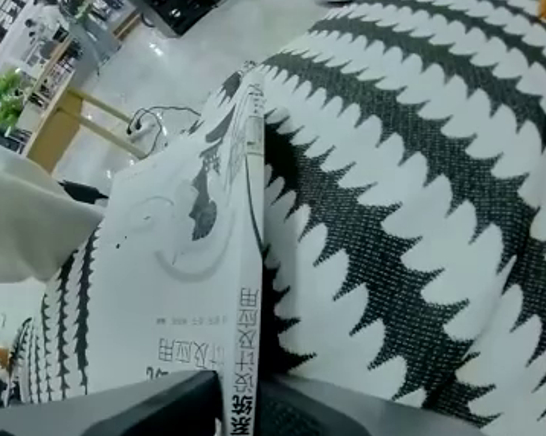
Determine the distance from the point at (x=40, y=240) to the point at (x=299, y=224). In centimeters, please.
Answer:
About 35.7 centimeters
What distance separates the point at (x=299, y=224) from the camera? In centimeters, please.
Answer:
About 12.9 centimeters
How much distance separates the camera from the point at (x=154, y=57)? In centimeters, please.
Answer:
About 152.1 centimeters
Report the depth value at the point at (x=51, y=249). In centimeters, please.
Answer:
About 24.4 centimeters
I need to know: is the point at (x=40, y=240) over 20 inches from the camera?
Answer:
No
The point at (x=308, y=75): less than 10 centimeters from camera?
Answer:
No
